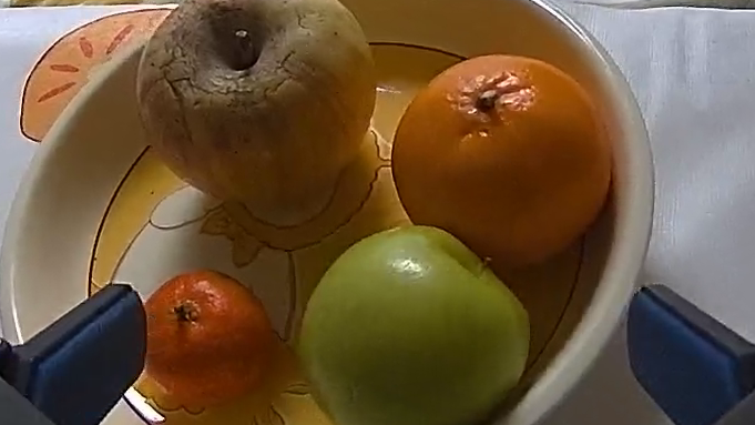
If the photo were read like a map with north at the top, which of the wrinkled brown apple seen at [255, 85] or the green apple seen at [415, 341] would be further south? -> The green apple
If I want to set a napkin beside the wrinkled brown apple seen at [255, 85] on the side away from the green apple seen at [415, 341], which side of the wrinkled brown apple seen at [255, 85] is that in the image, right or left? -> Left
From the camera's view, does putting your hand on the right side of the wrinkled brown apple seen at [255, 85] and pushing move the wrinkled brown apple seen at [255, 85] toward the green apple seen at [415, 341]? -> No
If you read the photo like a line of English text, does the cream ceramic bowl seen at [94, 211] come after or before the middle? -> Before
